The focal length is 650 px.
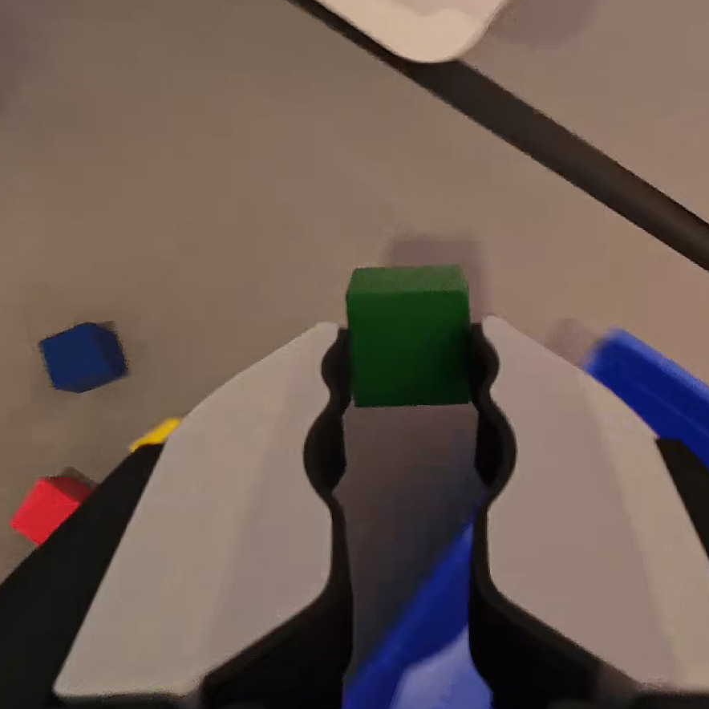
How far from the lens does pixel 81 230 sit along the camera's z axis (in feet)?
1.167

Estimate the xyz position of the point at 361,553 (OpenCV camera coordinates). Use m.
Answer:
(0.005, 0.098, 0.318)

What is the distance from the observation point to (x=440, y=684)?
0.992ft

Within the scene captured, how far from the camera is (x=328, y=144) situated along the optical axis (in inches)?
13.71

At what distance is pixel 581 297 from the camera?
32.3 centimetres

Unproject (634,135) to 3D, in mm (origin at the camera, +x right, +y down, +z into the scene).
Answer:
(150, -116, 331)

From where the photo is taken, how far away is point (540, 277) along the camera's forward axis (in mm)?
326

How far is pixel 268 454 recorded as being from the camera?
94 millimetres

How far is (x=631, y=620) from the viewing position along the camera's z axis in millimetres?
66

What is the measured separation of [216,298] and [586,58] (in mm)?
235

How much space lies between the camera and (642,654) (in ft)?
0.206

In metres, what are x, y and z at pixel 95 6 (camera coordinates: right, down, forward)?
(-0.138, -0.190, 0.372)

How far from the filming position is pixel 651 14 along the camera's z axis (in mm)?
339

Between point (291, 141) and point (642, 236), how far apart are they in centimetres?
19.1
